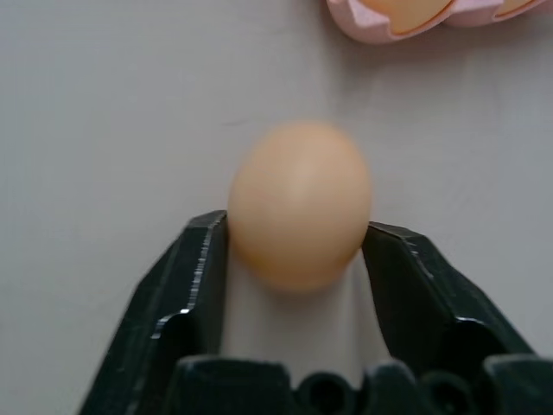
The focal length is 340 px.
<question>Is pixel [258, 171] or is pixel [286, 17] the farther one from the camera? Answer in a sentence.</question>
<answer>I think pixel [286, 17].</answer>
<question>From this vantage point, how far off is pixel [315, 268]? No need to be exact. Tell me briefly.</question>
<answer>Maybe 8 cm.</answer>
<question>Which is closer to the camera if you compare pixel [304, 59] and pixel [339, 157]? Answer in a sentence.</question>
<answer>Pixel [339, 157] is closer.</answer>
